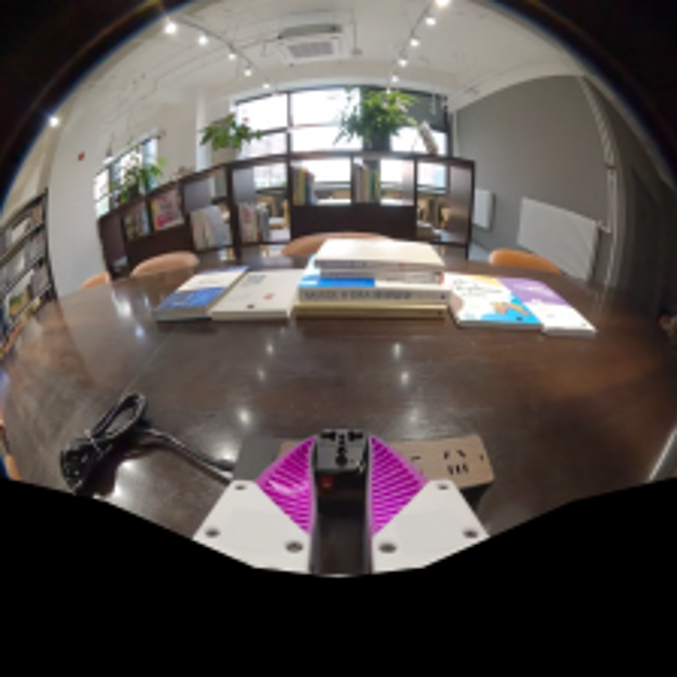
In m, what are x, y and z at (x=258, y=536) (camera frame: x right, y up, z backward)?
(-0.026, -0.065, -0.064)

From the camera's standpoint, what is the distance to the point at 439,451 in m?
0.197

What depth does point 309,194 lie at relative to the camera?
1500mm

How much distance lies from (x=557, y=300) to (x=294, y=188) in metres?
1.516

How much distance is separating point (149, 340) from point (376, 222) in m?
1.391

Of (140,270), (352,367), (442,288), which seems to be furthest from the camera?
(140,270)

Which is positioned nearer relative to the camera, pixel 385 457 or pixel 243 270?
pixel 385 457

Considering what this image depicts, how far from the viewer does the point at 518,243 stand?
2.977m

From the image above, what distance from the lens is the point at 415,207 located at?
54.87 inches

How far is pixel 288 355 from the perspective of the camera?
374mm

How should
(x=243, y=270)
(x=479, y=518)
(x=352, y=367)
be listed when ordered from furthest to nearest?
1. (x=243, y=270)
2. (x=352, y=367)
3. (x=479, y=518)

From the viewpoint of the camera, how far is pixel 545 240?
2.323 m

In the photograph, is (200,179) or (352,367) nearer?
(352,367)

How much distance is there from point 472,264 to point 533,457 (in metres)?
0.675

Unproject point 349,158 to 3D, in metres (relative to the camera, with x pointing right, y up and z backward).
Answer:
(0.061, 1.094, -1.346)

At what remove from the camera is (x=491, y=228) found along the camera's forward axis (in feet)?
12.632

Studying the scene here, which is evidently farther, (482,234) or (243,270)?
(482,234)

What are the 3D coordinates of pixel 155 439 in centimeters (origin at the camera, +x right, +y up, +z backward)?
(-21.5, -12.0, -23.6)

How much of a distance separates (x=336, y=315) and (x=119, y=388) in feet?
1.312

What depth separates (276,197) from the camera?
4.872m

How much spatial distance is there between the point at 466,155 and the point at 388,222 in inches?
184.55

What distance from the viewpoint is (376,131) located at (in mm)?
1317

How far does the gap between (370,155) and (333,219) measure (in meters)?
0.510
